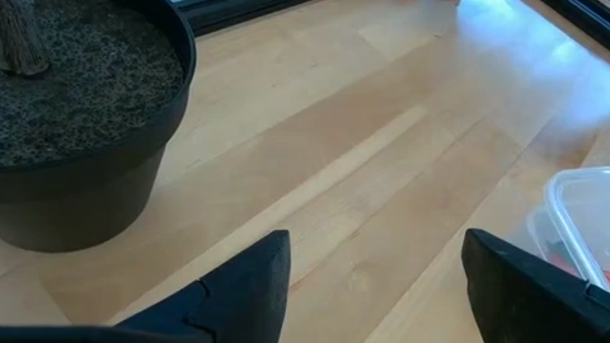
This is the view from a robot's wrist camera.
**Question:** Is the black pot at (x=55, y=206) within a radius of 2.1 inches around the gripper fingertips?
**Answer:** No.

